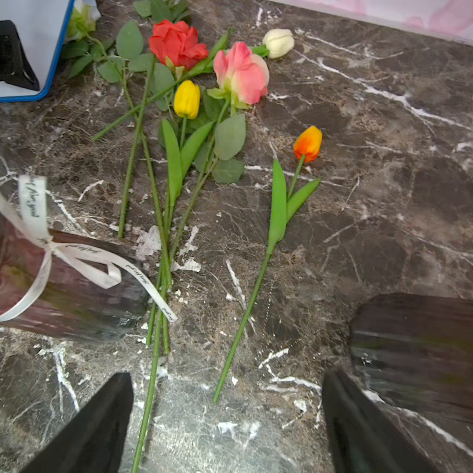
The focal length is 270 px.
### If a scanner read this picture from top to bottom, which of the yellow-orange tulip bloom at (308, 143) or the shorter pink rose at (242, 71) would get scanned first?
the shorter pink rose

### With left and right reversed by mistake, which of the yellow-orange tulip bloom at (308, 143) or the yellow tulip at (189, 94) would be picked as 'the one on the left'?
the yellow-orange tulip bloom

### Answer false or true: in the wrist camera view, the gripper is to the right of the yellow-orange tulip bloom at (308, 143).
false

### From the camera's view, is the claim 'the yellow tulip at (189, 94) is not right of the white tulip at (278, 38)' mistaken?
no

